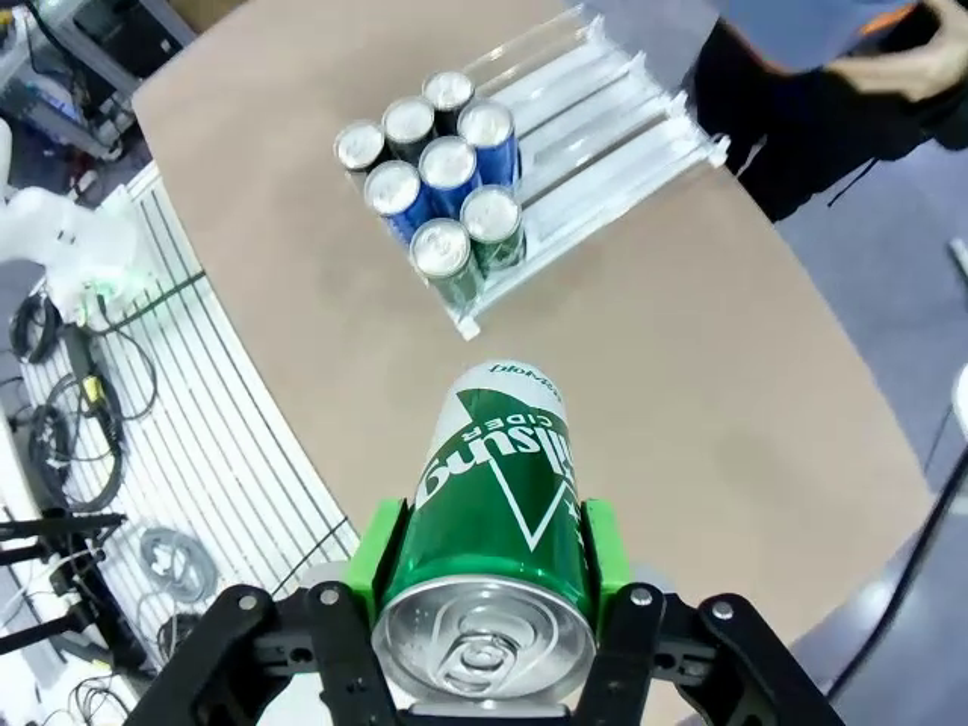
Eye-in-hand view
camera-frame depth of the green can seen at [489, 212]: 450 mm
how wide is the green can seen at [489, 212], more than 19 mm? yes
